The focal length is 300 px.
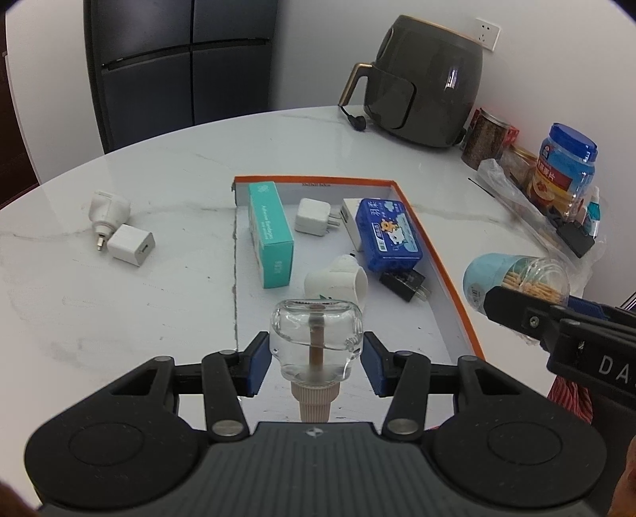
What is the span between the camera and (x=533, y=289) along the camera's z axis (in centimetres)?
12.3

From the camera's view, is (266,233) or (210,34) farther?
(210,34)

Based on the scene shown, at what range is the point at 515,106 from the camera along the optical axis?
56.1cm

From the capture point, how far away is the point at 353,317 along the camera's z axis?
0.436 feet

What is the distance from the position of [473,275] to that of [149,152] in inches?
22.30

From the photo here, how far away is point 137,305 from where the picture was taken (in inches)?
11.08

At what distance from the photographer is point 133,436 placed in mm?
50

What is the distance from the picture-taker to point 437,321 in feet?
1.057

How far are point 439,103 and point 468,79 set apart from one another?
9.7cm

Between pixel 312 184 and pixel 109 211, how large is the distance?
0.276 metres

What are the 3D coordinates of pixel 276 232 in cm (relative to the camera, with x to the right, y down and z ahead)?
(-3.8, -3.7, 27.7)

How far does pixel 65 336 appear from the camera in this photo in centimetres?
23.8

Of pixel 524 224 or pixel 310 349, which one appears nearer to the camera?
pixel 310 349

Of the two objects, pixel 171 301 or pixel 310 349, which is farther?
pixel 171 301

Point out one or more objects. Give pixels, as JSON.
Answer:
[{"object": "clear glass bottle", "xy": [316, 330]}]

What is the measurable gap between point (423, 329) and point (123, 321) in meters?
0.331

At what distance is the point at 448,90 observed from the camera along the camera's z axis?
501 millimetres

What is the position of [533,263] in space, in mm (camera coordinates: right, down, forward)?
(116, -5, 129)
